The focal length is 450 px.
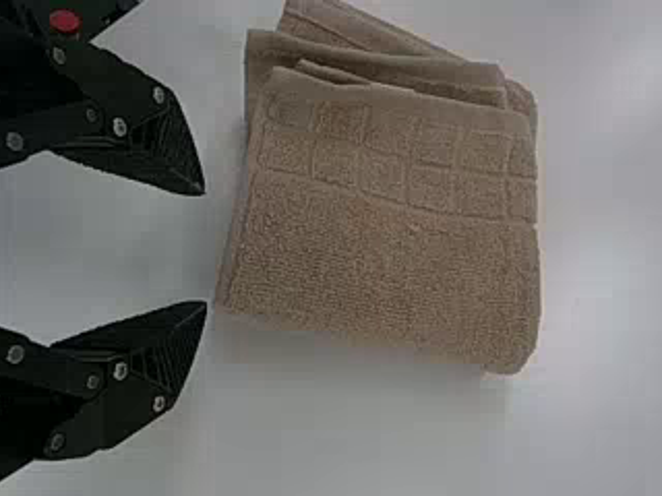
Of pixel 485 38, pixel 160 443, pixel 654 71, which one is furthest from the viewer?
pixel 654 71

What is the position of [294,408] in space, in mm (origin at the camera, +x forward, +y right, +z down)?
(230, -18, 81)

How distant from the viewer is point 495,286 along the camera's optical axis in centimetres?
24.0

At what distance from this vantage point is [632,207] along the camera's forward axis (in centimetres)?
35.4

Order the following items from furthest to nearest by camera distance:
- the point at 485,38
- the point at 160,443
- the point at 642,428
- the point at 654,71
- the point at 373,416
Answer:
the point at 654,71 → the point at 485,38 → the point at 642,428 → the point at 373,416 → the point at 160,443

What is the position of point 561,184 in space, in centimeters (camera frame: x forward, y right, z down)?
(33.8, 18.1, -4.9)

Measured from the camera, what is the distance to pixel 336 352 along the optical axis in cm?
24.4

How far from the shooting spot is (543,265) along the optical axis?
12.08 inches

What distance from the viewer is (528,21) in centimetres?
39.1

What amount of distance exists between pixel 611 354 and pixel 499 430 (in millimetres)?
110

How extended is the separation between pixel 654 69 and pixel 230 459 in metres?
0.52

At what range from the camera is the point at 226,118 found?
27.0 cm

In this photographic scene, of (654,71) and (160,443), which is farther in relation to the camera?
(654,71)

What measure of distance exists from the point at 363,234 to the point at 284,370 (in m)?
0.08

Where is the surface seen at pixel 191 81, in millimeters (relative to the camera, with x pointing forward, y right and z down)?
(271, -82, -99)

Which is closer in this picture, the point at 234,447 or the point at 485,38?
the point at 234,447

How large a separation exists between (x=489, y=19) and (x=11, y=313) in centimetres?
39.4

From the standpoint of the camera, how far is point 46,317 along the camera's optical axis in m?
0.21

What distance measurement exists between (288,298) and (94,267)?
0.09 metres

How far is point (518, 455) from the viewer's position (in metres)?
0.26

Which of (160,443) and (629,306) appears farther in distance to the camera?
(629,306)

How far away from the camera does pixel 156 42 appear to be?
27.1cm

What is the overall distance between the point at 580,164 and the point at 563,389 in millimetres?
184
